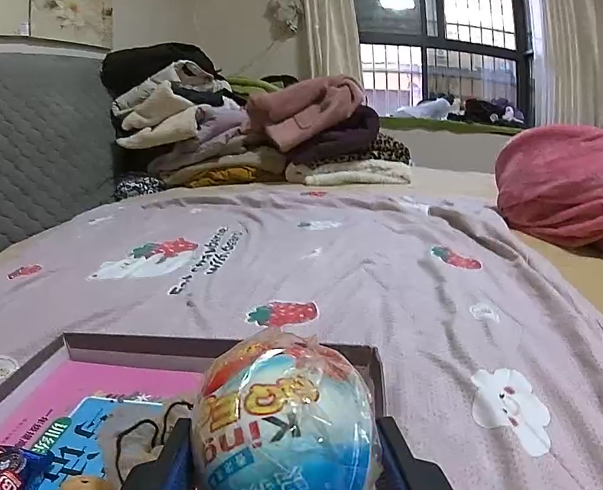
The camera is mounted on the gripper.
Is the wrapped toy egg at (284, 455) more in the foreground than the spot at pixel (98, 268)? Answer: yep
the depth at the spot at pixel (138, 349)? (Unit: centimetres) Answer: approx. 33.4cm
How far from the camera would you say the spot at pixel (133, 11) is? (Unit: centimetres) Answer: approx. 179.9cm
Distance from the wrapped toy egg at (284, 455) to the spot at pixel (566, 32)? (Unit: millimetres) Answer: approx. 3186mm
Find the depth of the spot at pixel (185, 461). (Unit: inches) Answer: approx. 3.6in
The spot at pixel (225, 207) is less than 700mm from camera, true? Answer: nope
